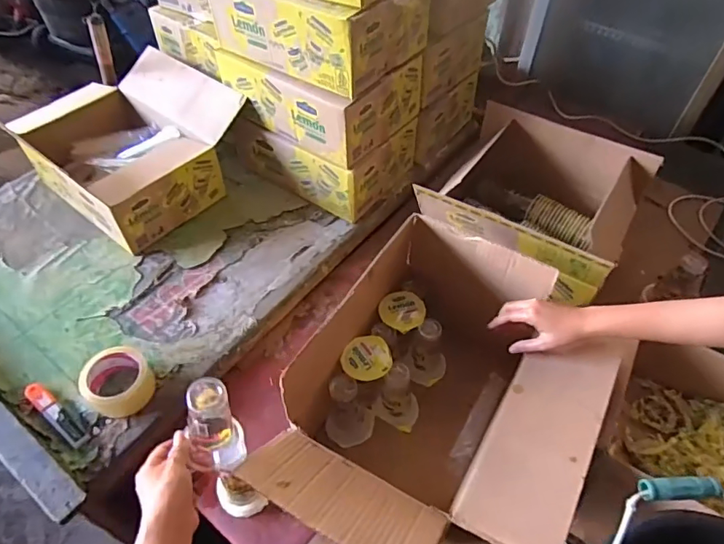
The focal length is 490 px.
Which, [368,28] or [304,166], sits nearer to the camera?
[368,28]

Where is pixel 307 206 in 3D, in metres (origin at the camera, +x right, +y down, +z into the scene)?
(-0.119, -0.143, 1.060)

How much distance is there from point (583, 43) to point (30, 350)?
144.3 cm

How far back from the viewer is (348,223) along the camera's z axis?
3.342 feet

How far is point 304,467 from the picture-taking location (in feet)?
1.921

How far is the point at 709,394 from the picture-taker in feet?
2.593

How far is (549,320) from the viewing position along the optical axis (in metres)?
0.677

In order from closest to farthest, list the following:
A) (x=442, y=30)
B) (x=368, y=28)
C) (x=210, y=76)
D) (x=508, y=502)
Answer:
(x=508, y=502)
(x=368, y=28)
(x=442, y=30)
(x=210, y=76)

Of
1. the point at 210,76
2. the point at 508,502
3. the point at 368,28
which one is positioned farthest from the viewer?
the point at 210,76

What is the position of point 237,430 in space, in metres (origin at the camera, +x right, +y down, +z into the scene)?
(-0.156, 0.197, 0.608)

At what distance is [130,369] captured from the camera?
80.1 centimetres

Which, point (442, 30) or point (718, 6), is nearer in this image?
point (442, 30)

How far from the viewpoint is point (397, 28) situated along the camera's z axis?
31.90 inches

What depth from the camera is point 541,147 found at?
93.2 centimetres

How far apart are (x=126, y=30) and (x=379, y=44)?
217.1 cm

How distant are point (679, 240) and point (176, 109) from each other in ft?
3.703

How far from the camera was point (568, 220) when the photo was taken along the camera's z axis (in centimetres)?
91.5

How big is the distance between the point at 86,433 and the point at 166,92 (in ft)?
2.314

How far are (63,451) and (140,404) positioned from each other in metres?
0.115

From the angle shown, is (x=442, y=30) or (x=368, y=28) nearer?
(x=368, y=28)

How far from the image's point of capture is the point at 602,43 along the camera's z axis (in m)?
1.282

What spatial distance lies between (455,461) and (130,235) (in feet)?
2.306

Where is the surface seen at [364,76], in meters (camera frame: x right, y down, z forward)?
(0.004, -0.323, 0.807)
